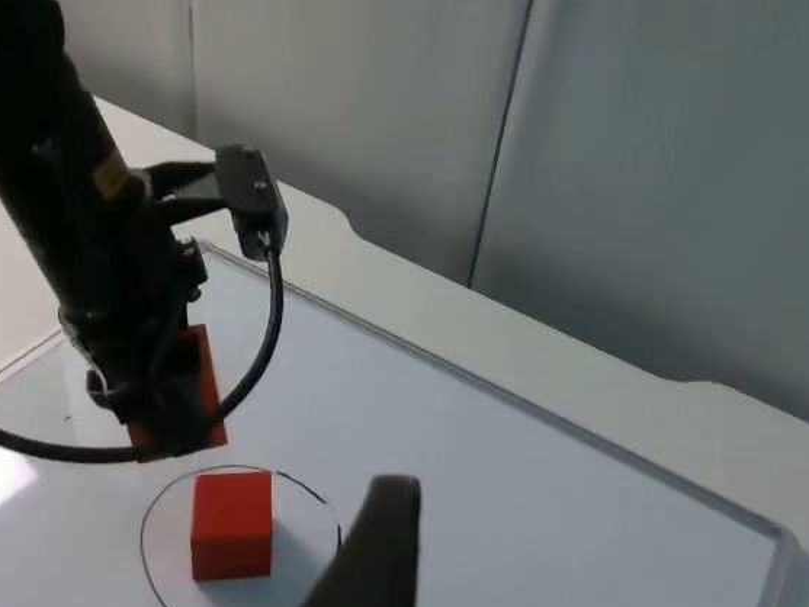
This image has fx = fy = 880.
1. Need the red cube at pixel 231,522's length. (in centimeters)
approx. 6.9 cm
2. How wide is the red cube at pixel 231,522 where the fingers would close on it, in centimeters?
approx. 4.9 cm
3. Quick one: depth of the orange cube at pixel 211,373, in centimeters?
approx. 46.3 cm
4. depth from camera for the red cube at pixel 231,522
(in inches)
approx. 21.9 in
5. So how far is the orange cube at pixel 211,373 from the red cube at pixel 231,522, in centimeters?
approx. 13.7 cm
